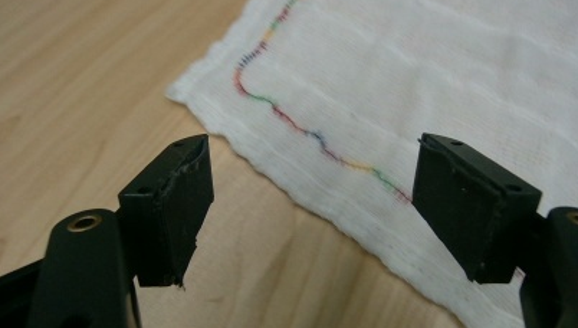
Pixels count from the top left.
3D dist the cloth located at x=455, y=84 to the surface at x=56, y=130:
8.9 in
lens-to-surface at x=22, y=232 distance:
6.2 in
lens-to-cloth located at x=455, y=84 distance:
6.5 in
farther of the surface at x=56, y=130 and the surface at x=184, y=228:
The surface at x=56, y=130
farther of the surface at x=492, y=233 and the surface at x=62, y=5:
The surface at x=62, y=5
